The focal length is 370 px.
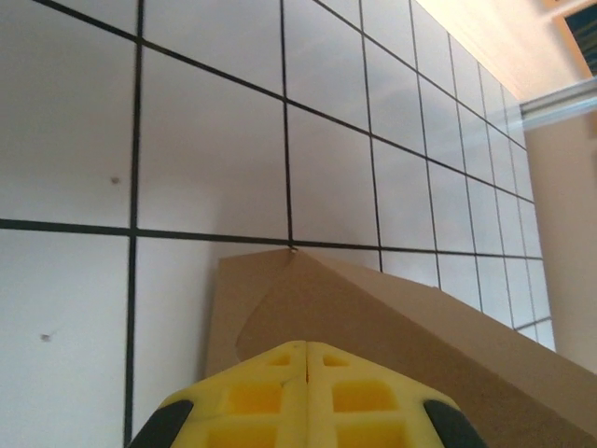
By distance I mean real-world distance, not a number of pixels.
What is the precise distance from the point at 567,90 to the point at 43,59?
0.78m

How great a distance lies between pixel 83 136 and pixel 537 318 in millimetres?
654

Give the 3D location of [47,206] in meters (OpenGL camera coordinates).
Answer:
(-0.103, 0.008, -0.151)

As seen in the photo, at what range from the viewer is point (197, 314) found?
18.9 centimetres

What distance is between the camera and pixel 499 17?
1.534ft

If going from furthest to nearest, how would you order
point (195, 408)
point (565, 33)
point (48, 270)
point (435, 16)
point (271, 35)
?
1. point (565, 33)
2. point (435, 16)
3. point (271, 35)
4. point (48, 270)
5. point (195, 408)

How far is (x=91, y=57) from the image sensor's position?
17.2 centimetres

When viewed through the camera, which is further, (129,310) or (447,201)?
(447,201)

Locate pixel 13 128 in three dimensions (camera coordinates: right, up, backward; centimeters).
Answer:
(-11.4, 3.9, -14.7)

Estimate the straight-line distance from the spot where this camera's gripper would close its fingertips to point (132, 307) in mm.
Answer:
107

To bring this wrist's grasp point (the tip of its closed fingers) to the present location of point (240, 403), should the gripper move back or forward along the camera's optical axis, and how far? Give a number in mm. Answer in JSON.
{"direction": "back", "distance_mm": 22}

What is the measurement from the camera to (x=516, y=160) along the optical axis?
2.037 feet

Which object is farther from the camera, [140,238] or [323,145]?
[323,145]

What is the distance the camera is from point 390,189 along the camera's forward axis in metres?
0.33

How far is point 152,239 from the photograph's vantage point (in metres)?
0.18

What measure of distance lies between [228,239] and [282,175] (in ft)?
0.20

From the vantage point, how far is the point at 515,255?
1.789 ft

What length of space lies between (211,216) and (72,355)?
9.1 cm

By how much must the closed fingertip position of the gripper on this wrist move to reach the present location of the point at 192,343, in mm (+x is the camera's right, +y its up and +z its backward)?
(-54, -25, -92)

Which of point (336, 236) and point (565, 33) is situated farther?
point (565, 33)

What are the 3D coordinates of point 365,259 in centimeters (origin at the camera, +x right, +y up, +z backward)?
(5.4, -2.6, -29.3)

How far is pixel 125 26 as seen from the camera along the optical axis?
18.5cm

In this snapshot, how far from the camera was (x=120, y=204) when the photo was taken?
0.17m

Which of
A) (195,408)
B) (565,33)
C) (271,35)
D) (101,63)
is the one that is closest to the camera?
(195,408)

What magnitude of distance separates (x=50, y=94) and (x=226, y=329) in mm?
131

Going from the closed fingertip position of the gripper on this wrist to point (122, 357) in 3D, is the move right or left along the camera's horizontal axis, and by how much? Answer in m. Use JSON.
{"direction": "left", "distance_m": 0.078}

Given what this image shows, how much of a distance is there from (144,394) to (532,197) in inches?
27.79
